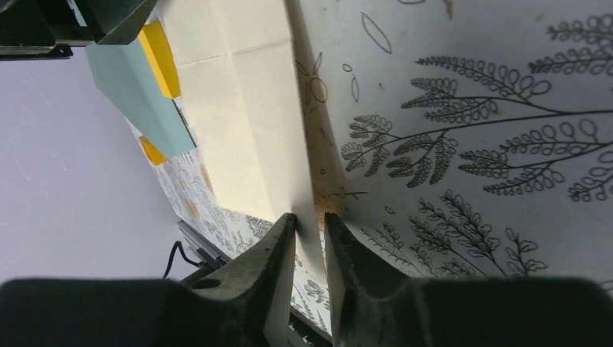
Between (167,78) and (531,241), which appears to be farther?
(167,78)

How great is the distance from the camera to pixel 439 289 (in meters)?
0.032

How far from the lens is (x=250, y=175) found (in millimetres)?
187

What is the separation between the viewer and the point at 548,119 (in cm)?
6.4

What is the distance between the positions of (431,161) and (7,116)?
0.858m

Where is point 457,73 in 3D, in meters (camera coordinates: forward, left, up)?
(0.075, -0.034, 0.022)

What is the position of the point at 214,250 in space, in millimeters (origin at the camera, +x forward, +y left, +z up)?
(526, 142, -119)

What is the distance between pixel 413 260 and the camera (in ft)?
0.393

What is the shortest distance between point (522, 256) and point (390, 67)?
0.059 m

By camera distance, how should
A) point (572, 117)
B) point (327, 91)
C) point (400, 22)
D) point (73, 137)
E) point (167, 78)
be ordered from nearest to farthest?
point (572, 117) < point (400, 22) < point (327, 91) < point (167, 78) < point (73, 137)

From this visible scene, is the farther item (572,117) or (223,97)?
(223,97)

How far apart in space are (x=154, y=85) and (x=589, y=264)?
0.346 metres

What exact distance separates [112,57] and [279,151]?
1.071ft

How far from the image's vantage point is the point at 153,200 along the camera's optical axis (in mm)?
819

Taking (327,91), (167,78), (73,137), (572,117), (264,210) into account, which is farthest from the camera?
(73,137)

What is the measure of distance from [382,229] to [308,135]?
0.047 m

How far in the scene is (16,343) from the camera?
3.0 cm

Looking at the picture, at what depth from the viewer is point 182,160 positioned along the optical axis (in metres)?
0.395

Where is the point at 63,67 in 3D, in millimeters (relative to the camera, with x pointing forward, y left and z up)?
(715, 510, 222)

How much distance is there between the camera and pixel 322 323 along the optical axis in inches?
9.58

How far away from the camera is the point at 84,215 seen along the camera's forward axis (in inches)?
29.35

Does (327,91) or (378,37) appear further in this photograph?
(327,91)

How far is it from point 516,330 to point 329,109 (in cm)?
9.7
